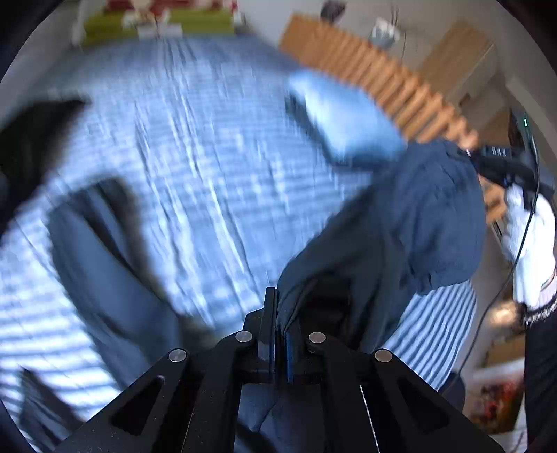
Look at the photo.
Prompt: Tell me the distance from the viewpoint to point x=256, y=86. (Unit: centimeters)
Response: Looks like 46.6 centimeters.

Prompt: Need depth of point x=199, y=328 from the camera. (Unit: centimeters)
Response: 19.2 centimeters, roughly.

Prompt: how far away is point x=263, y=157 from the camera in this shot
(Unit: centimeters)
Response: It's about 33.2 centimeters away.

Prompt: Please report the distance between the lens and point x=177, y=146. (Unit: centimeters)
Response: The depth is 28.0 centimeters.

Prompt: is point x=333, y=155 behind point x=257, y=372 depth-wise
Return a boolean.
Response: True

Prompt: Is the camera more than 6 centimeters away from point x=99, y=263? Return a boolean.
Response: True

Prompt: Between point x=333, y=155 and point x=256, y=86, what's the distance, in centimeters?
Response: Roughly 32.2 centimeters.

